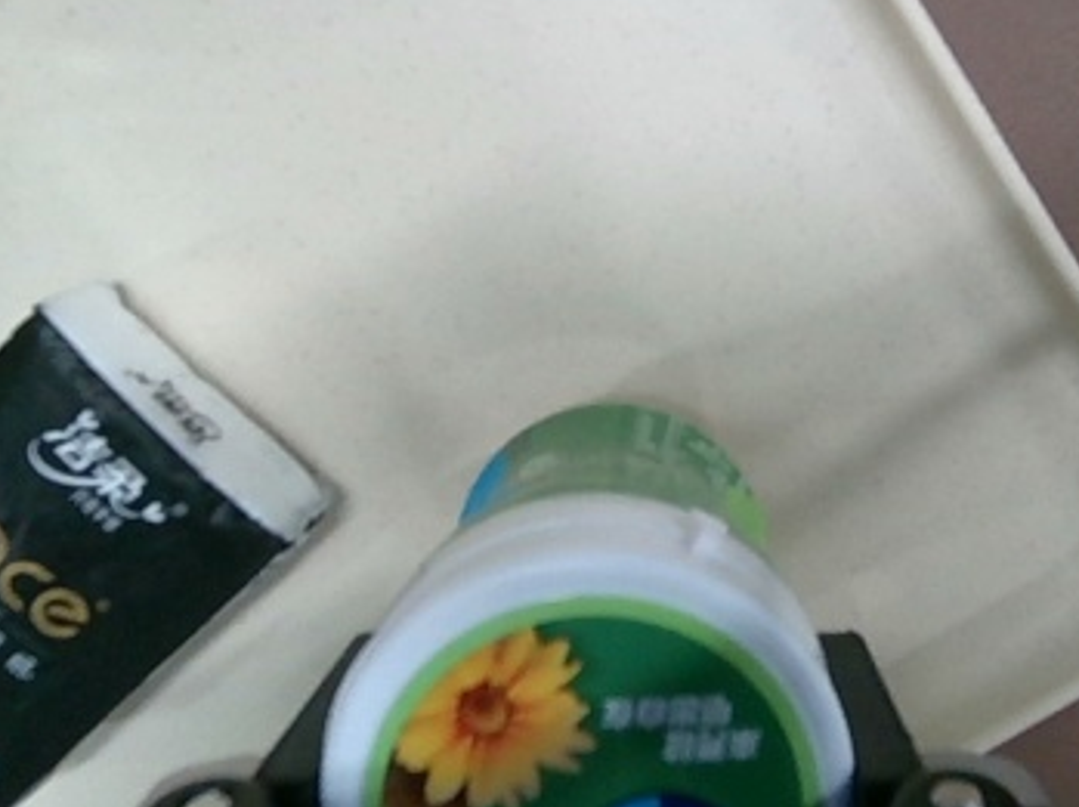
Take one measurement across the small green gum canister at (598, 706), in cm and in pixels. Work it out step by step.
Physical size ≈ 5.0 cm
Opposite edges: (335, 706), (839, 706)
Apparent size = 839 - 335 = 504 px
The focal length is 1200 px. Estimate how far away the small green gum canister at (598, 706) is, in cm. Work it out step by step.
Distance from the camera = focal length · physical size / apparent size = 1200 · 5.0 / 504 = 11.9 cm
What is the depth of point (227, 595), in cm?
18.7
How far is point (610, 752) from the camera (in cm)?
11.9
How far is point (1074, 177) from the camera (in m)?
0.203
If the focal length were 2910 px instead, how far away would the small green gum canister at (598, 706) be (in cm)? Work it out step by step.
Distance from the camera = focal length · physical size / apparent size = 2910 · 5.0 / 504 = 28.9 cm
